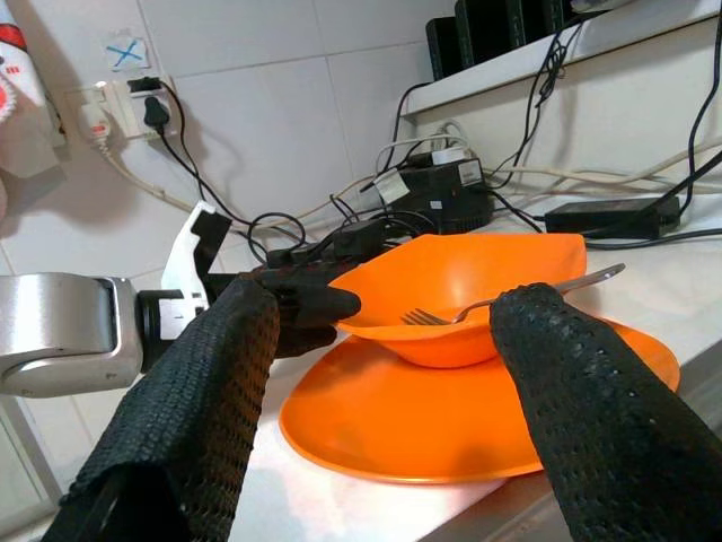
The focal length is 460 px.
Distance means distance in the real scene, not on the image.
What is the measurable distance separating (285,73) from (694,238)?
644 millimetres

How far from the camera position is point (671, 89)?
18.54 inches

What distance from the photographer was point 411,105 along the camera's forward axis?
2.787ft

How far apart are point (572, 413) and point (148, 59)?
0.77 m

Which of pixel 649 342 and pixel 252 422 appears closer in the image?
pixel 252 422

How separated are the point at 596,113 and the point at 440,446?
1.627ft

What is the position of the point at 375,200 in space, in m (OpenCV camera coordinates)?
(0.028, -0.122, 0.856)

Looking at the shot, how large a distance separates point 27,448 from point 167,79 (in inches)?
23.32

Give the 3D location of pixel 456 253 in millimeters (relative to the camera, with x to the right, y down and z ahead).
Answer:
(88, -10, 412)

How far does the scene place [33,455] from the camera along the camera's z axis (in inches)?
26.38

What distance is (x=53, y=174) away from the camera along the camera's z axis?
62.9cm

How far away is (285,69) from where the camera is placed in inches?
30.43

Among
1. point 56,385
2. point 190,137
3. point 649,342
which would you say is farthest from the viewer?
point 190,137

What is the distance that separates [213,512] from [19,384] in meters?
0.21

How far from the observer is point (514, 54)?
0.61 metres

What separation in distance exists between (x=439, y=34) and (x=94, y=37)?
53.9 cm

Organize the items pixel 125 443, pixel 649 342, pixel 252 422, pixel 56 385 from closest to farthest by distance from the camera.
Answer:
pixel 125 443 < pixel 252 422 < pixel 56 385 < pixel 649 342

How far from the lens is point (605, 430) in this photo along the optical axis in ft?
0.21

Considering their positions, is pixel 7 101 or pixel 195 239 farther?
pixel 7 101

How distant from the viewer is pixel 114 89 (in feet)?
2.10

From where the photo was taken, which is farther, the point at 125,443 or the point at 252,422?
the point at 252,422

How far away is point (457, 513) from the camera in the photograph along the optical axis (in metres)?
0.20

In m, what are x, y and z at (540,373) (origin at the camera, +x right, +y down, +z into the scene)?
(0.033, 0.020, 0.081)
